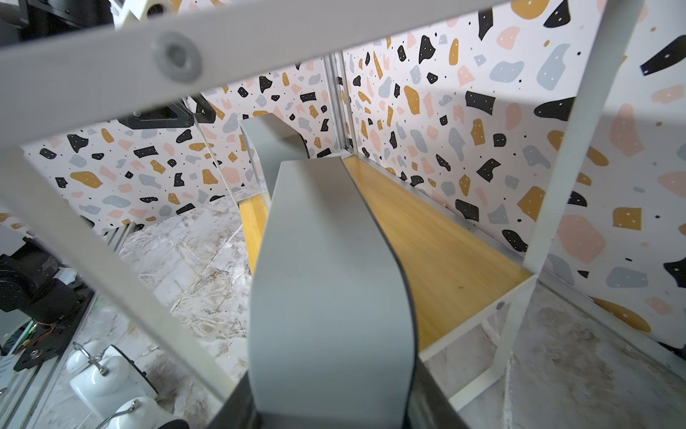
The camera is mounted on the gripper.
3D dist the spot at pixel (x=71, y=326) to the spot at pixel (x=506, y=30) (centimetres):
83.9
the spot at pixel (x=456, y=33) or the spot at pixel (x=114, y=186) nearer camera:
spot at pixel (x=456, y=33)
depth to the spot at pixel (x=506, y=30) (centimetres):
31.3
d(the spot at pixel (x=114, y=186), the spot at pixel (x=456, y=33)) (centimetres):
90.8
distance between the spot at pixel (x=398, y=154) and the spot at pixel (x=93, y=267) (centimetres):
63.3
